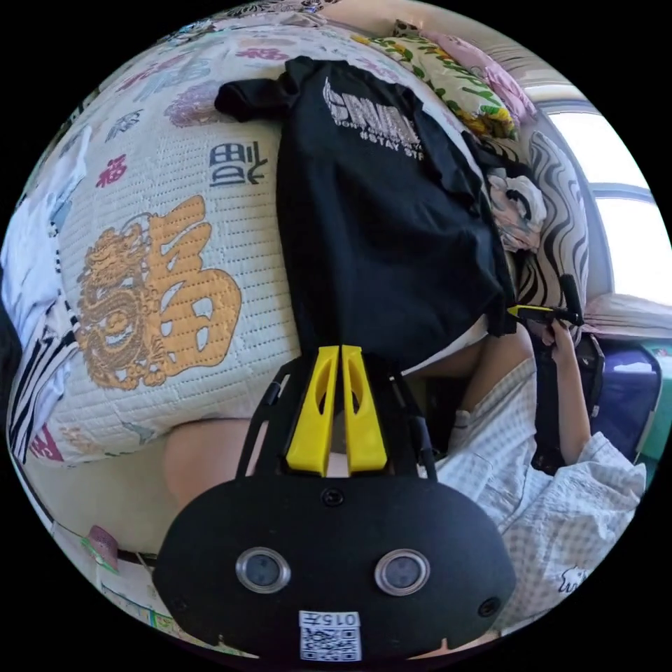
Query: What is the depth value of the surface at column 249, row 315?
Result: It's roughly 190 millimetres from the lens.
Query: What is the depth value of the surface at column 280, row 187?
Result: It's roughly 182 millimetres from the lens.
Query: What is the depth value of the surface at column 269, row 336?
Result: It's roughly 201 millimetres from the lens.
